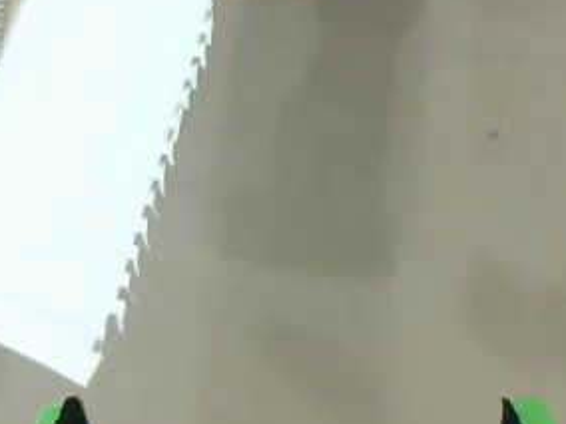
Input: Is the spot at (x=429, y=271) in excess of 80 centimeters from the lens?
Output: no
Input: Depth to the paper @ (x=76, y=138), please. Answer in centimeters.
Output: 27.6 centimeters
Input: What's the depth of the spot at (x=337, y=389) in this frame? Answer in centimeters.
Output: 42.1 centimeters
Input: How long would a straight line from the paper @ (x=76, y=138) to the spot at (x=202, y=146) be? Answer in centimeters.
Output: 20.6 centimeters
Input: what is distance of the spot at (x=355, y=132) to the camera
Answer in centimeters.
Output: 41.8 centimeters
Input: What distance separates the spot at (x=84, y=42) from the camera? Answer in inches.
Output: 11.5 inches
